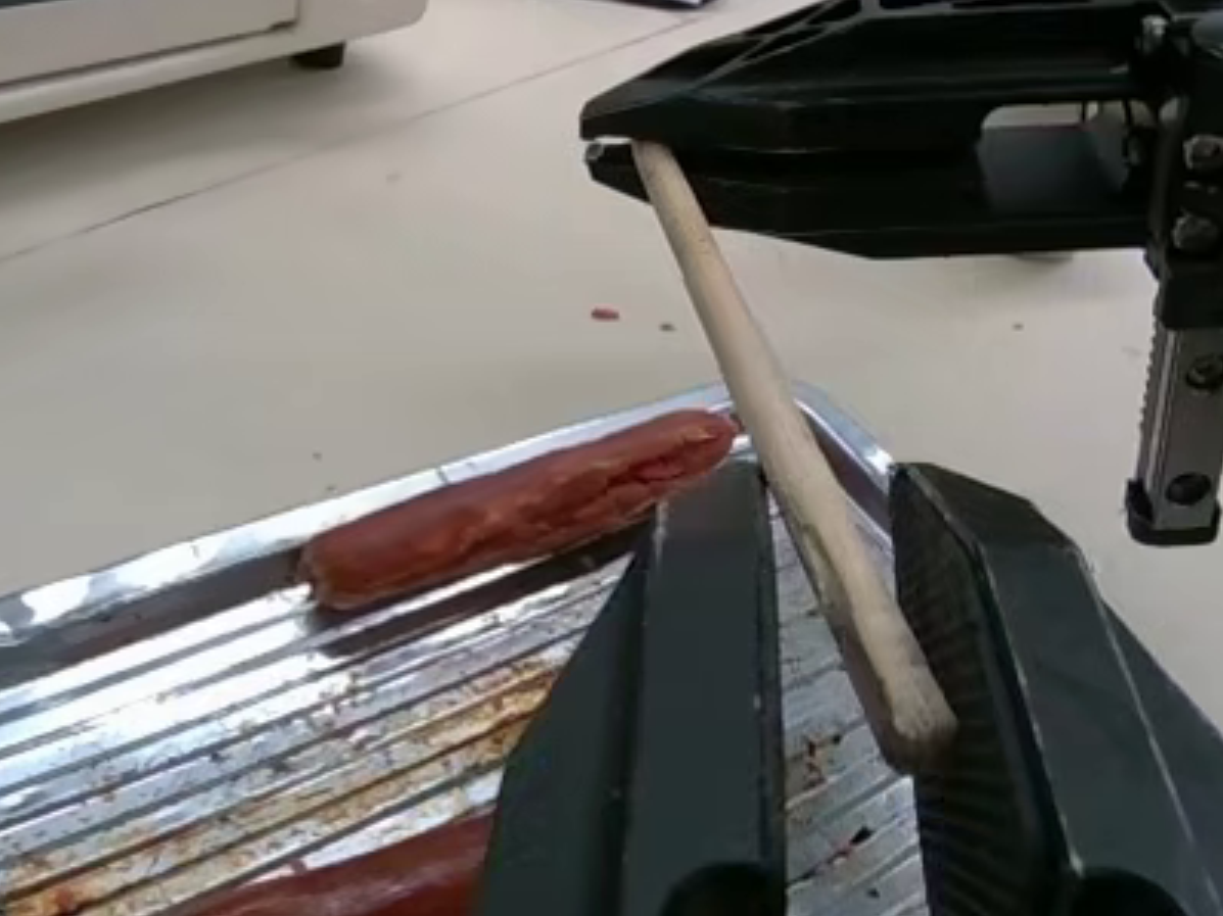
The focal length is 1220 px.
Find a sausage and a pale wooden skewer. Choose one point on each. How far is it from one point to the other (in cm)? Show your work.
Sausage: at (547, 503), depth ~ 23.6 cm
Pale wooden skewer: at (893, 684), depth ~ 7.8 cm
Difference across the image ~ 4.8 cm
Depth difference = 23.6 - 7.8 = 15.8 cm
Total distance = sqrt(difference across the image**2 + depth difference**2) = sqrt(4.8**2 + 15.8**2) = 16.5 cm
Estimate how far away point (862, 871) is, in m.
0.198
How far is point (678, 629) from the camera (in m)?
0.071
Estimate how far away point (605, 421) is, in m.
0.275
